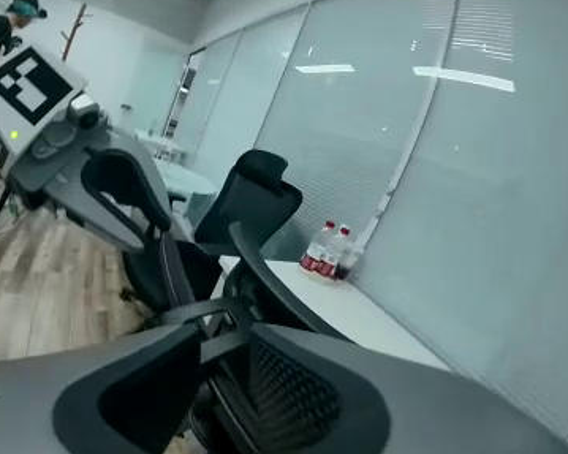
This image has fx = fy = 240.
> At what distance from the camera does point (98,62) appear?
About 9.0 feet.
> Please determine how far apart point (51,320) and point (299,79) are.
About 7.1 feet.
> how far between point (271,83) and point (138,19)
About 11.4 feet.
